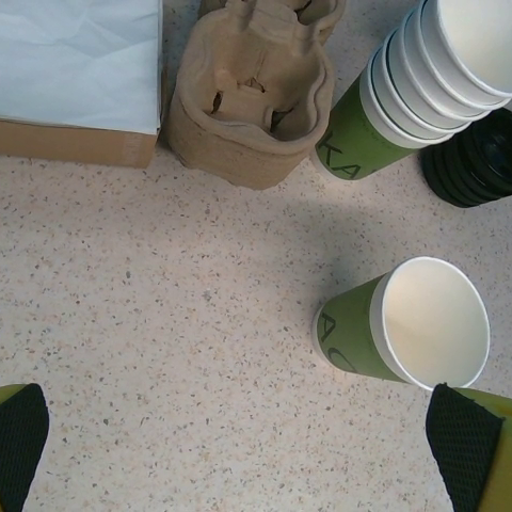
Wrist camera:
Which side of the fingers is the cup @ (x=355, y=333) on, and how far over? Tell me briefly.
Just about 80 millimetres right.

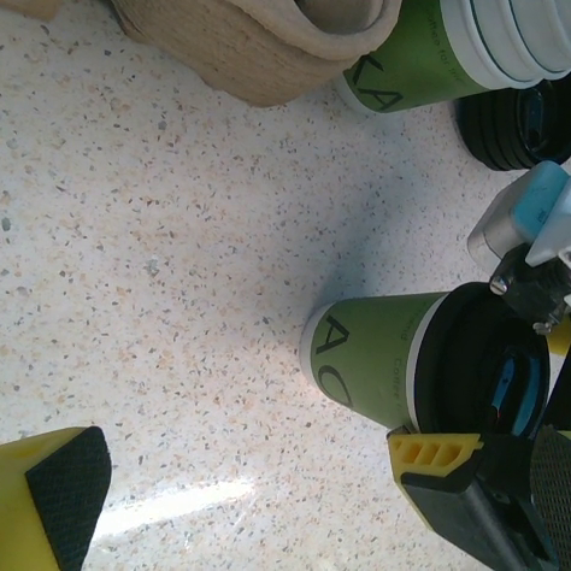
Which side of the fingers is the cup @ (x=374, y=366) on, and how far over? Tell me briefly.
Just about 26 millimetres right.

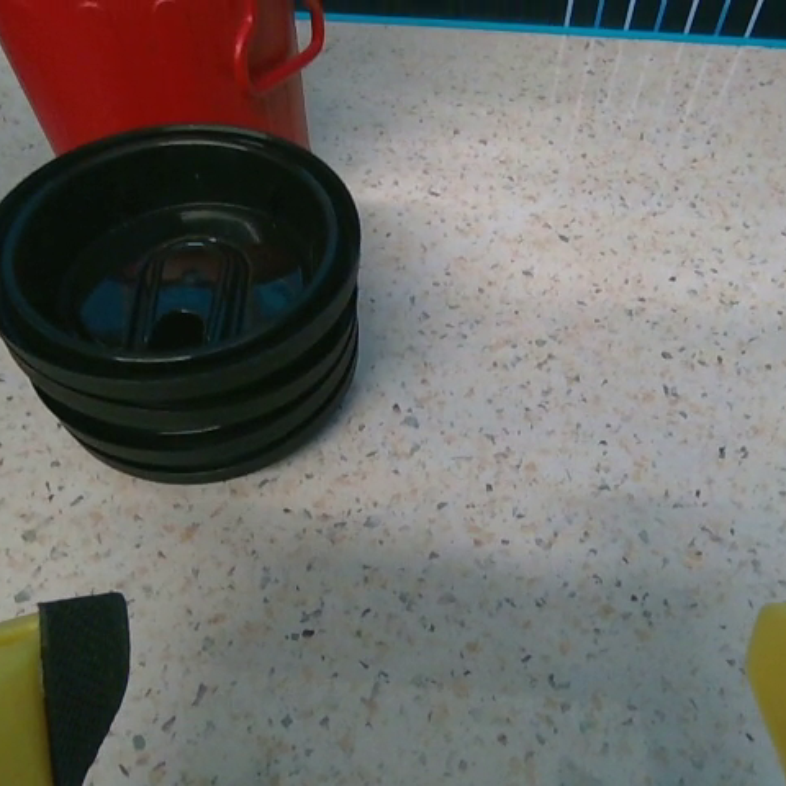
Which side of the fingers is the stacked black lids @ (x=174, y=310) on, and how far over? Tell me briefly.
Just about 64 millimetres left.

